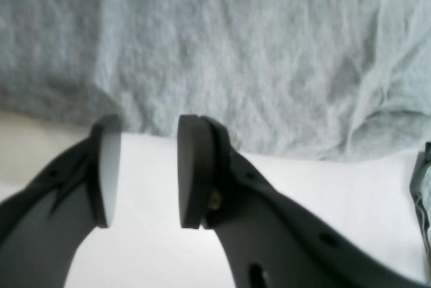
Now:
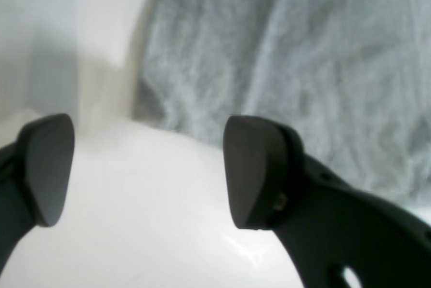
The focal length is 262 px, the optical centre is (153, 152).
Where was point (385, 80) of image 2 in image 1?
[290, 17]
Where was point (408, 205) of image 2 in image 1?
[336, 161]
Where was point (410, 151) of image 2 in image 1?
[330, 99]
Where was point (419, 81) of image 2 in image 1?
[335, 15]
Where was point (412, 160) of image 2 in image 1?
[333, 108]
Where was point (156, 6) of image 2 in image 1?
out of view
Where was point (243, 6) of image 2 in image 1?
out of view
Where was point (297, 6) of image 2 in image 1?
out of view
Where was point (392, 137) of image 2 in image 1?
[307, 85]
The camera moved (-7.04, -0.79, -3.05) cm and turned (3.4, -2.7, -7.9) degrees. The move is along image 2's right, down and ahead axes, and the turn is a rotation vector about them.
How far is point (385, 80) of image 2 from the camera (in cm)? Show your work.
Match in image 1: (290, 17)
Lens distortion: small
Without the rotation = (290, 17) rotated by (-3.4, 2.7, 7.9) degrees = (319, 53)
Shift in x = 319 − 385 = -66 px
Pixels from centre = 319 − 153 = 166 px
Depth = (focal length × move right − pixels from centre × move ahead) ÷ shift = (262 × (-7.04) − 166 × (-3.05)) ÷ (-66) = (-1844.48 − (-506.3)) ÷ (-66) = -1338.18 ÷ (-66) = 20.3 cm
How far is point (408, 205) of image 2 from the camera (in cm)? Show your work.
Match in image 1: (336, 161)
Lens distortion: too large to triangulate
Depth by eye ≈ 20.6 cm
